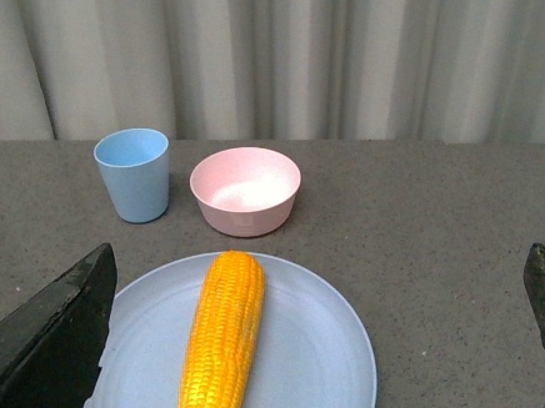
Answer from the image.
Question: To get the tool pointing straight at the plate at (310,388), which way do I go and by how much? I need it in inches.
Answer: Right by 0.8 inches and down by 10.7 inches

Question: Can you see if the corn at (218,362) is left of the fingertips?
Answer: Yes

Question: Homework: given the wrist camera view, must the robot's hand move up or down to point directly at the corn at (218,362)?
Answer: Down

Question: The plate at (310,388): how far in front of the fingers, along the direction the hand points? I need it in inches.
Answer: 6.0 inches

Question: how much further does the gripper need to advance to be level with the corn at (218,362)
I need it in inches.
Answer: 5.7 inches

